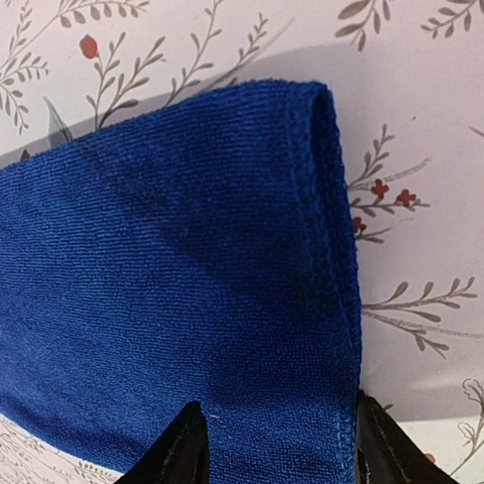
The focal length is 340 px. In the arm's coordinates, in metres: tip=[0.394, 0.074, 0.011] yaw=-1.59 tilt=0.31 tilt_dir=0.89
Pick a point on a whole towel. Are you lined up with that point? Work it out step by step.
Whole towel: pixel (158, 264)
Going straight down, the gripper lands at: (282, 411)
Offset right in the image: about -0.033 m
Offset up in the image: about 0.046 m
Image right, in the arm's axes = (cos(yaw), sin(yaw)) = (cos(-1.59), sin(-1.59)) = (-0.019, -1.000)
Image up, in the arm's axes = (-sin(yaw), cos(yaw)) = (1.000, -0.019)
Move = offset right * image right + offset up * image up = -0.033 * (-0.019, -1.000) + 0.046 * (1.000, -0.019) = (0.047, 0.032) m
Goal = tip + move = (0.394, 0.074) + (0.047, 0.032) = (0.441, 0.106) m
Length of the move = sqrt(0.047^2 + 0.032^2) = 0.057 m
Lined up (within 0.02 m)? 0.057 >= 0.02, so no
